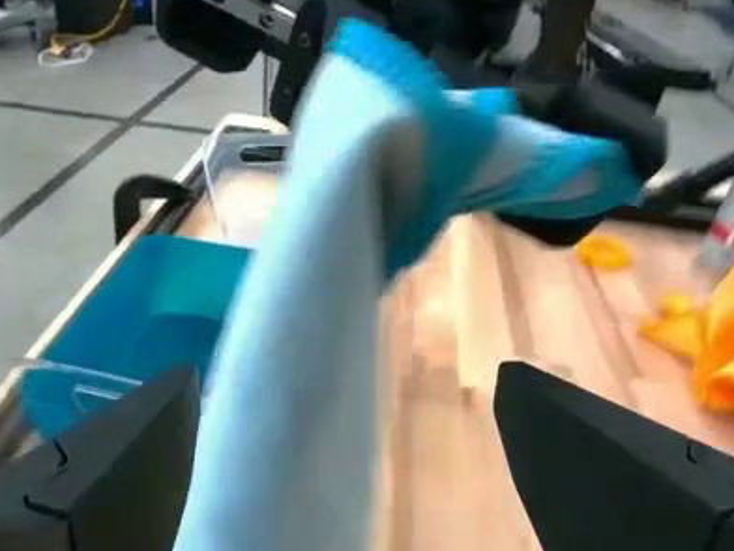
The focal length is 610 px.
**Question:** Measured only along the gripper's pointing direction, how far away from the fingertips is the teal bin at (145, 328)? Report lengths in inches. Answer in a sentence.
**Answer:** The approach-axis offset between the TCP and the teal bin at (145, 328) is 13.1in.

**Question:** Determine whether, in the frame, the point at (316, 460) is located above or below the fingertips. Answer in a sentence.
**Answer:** The point at (316, 460) appears below the fingertips in the frame.

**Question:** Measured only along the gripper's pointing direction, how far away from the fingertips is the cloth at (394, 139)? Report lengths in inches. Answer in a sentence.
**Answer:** The approach-axis offset between the TCP and the cloth at (394, 139) is 0.4in.

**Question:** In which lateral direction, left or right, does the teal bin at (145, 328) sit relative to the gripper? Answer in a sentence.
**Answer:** To center on the teal bin at (145, 328), the arm must translate left.

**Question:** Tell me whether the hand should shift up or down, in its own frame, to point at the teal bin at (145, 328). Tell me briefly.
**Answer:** Go down.

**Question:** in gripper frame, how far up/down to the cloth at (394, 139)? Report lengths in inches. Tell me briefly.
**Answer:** It's 1.7in up in the gripper's frame.

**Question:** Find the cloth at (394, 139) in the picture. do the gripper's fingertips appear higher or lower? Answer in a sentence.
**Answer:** In the picture, the gripper's fingertips appear lower than the cloth at (394, 139).

